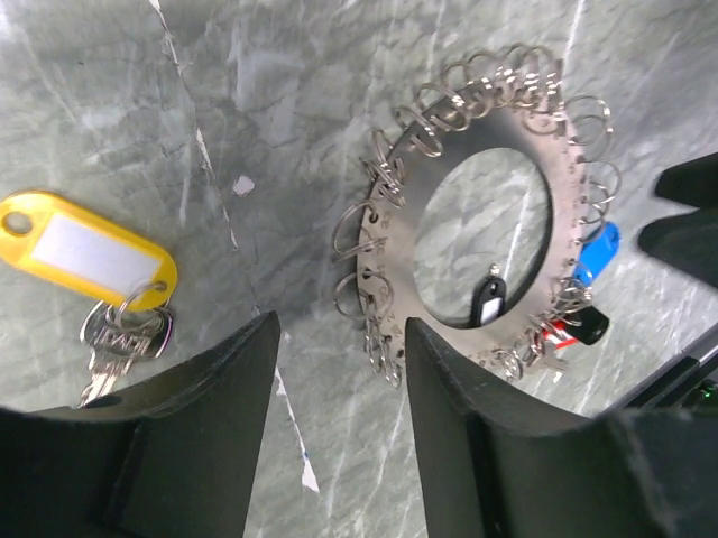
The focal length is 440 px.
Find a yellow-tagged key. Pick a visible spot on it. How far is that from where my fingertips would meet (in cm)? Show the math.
Where the fingertips would meet: at (340, 324), depth ≈ 14.9 cm
Yellow-tagged key: at (88, 249), depth ≈ 12.3 cm
Ahead = object depth - fingertip depth = 12.3 - 14.9 = -2.6 cm
Right of the fingertips ≈ -7.0 cm
Down from the fingertips ≈ -2.4 cm
Total distance = sqrt(ahead^2 + right^2 + down^2) = sqrt((-2.6)^2 + (-7.0)^2 + (-2.4)^2) = 7.8 cm
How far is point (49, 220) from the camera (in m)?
0.12
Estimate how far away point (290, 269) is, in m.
0.16
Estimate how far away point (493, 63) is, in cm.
17.7
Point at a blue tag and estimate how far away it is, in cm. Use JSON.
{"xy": [595, 252], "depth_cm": 24.9}
